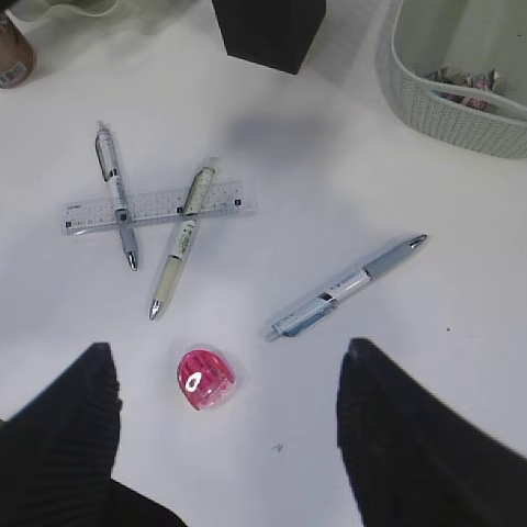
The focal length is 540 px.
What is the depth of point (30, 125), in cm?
52.3
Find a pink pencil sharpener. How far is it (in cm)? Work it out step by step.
Pixel: (206, 378)
Edge pixels: (184, 357), (221, 397)
Apparent size = sqrt((221 - 184)^2 + (397 - 357)^2) = 54 px
True size: about 4.0 cm
Distance = focal length * true size / apparent size = 540 * 4.0 / 54 = 40.0 cm
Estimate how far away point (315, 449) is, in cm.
39.4
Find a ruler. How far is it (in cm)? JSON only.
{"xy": [89, 216], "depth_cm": 47.2}
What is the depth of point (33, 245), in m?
0.48
